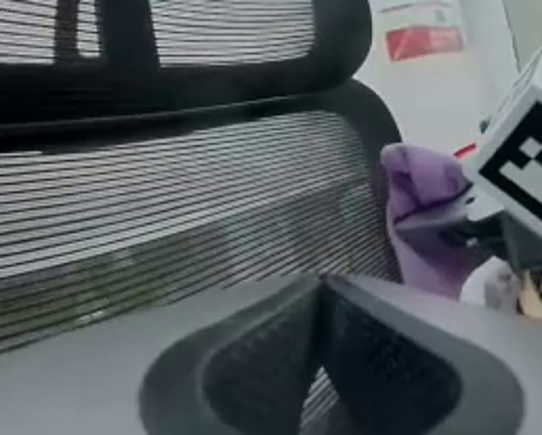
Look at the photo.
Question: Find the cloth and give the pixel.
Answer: column 412, row 175

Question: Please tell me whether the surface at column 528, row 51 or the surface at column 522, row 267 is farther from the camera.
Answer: surface at column 528, row 51

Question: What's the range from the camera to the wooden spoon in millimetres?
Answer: not in view

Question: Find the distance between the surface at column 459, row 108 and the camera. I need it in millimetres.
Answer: 462

